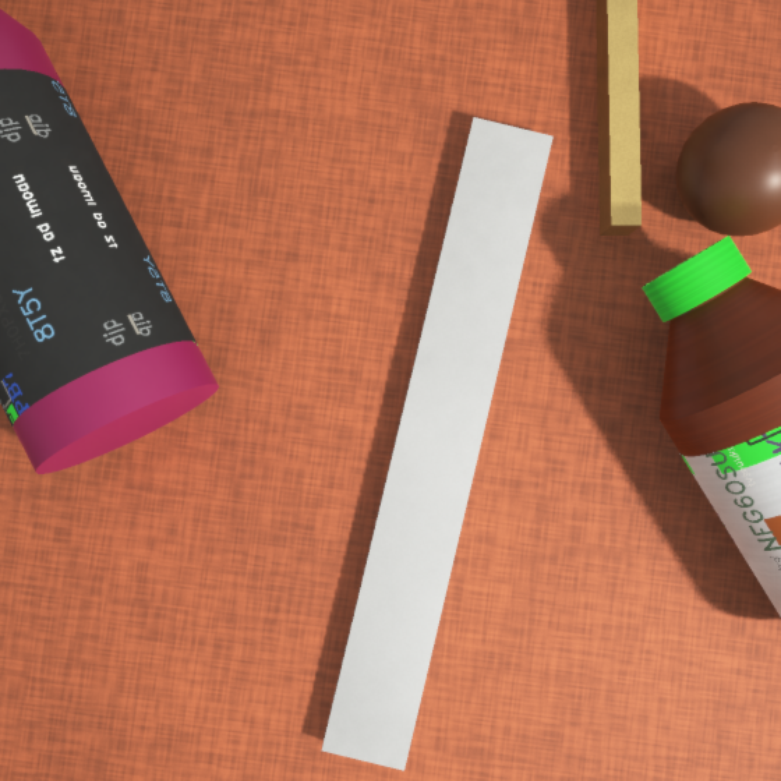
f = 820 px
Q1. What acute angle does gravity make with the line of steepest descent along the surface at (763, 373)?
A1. 50 degrees

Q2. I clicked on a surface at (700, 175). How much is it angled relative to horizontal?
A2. 64 degrees

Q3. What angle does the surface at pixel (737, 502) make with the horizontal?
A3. 70 degrees

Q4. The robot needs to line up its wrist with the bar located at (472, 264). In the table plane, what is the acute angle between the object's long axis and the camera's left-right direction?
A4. 76 degrees

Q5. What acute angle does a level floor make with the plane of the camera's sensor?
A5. 3 degrees

